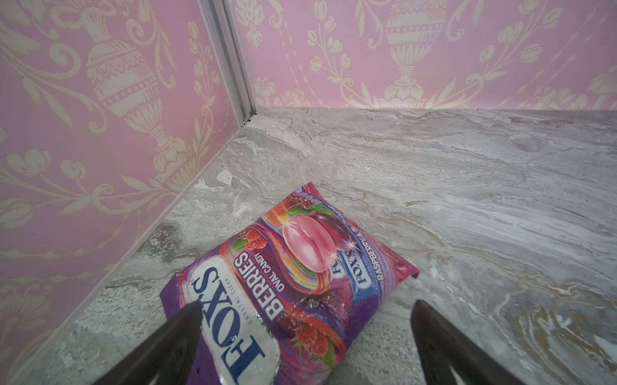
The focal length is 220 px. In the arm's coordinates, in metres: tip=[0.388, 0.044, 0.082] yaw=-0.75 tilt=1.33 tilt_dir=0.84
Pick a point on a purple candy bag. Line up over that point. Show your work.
Purple candy bag: at (299, 260)
Going straight down, the gripper lands at: (313, 348)
Gap right in the image ≈ -0.008 m
Gap up in the image ≈ 0.048 m
Image right, in the arm's axes = (cos(yaw), sin(yaw)) = (cos(-0.75), sin(-0.75)) = (0.732, -0.682)
Image up, in the arm's axes = (-sin(yaw), cos(yaw)) = (0.682, 0.732)
Move = gap right × image right + gap up × image up = -0.008 × (0.732, -0.682) + 0.048 × (0.682, 0.732) = (0.027, 0.041) m
Goal = tip + move = (0.388, 0.044) + (0.027, 0.041) = (0.415, 0.085) m
Distance to move = √(0.027² + 0.041²) = 0.049 m
Lined up before the move (within 0.02 m)? 0.049 ≥ 0.02, so no
